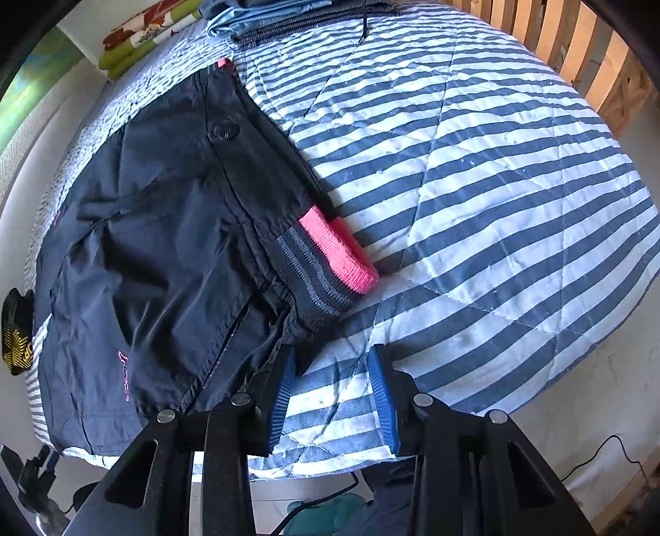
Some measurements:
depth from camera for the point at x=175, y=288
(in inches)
5.9 in
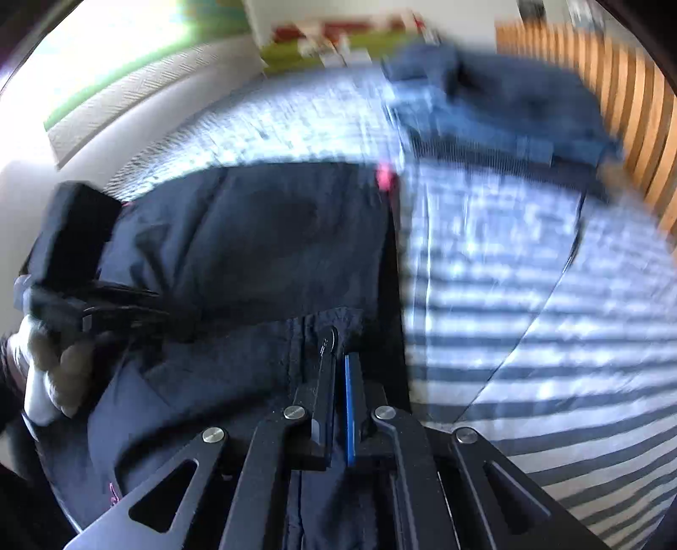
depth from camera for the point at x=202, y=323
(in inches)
6.5 in
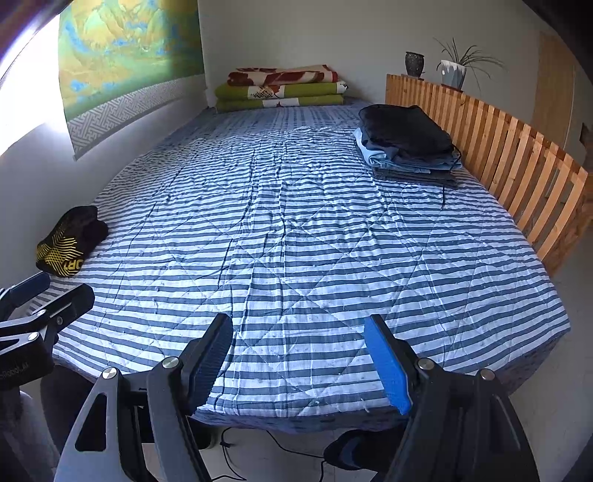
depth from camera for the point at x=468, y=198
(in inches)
18.2 in
